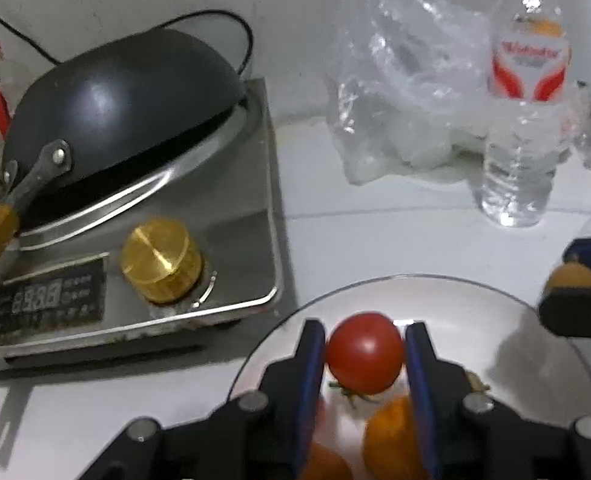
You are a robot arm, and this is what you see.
Does the brass knob near (x=162, y=261) appear closer to the camera than the upturned black wok near (x=123, y=104) in this picture? Return a boolean.
Answer:
True
Which has the lower depth value, the white plate near (x=508, y=345) or the point at (x=218, y=434)?
Answer:
point at (x=218, y=434)
How far from the brass knob near (x=162, y=261) is the upturned black wok near (x=123, y=104)? Answer in centimetres. A rough figure will do.
Answer:
18
Range to the point at (x=322, y=454)? Answer in centimetres. A rough figure will do.
Answer:
13
Based on this photo, what's the distance between the white plate near (x=508, y=345) and the red tomato near (x=365, y=350)? Answer in centimetres. A rough figure will do.
Answer:
11
quick q: the point at (x=553, y=383) farther from cam than the red tomato near (x=365, y=350)? Return a boolean.
Answer:
True
Which object has the greater depth, the point at (x=367, y=75) or the point at (x=84, y=110)?
Answer:
point at (x=367, y=75)
Is it more than 60 centimetres from the camera to the point at (x=374, y=91)? Return a boolean.
Answer:
False
